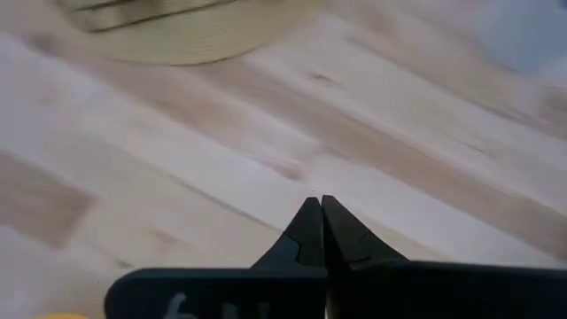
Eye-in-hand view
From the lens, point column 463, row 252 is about 25.3 cm away.
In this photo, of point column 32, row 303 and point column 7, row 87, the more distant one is point column 7, row 87.
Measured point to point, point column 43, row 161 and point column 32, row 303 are 10.7 cm apart.
